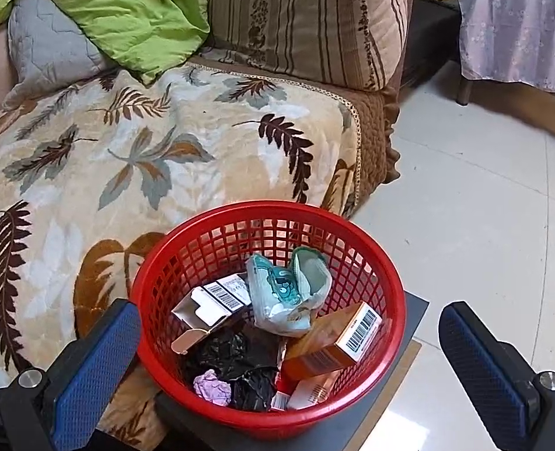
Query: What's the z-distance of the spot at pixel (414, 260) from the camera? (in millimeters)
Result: 860 mm, roughly.
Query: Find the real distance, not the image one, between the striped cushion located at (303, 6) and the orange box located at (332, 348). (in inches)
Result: It's about 22.4 in.
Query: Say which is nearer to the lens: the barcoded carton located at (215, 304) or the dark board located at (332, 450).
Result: The barcoded carton is in front.
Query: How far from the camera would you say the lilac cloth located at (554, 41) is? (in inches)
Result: Roughly 42.8 in from the viewpoint.
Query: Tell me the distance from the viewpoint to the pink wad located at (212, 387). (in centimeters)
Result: The depth is 26.3 cm.
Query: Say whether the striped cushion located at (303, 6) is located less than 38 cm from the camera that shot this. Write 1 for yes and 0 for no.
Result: 0
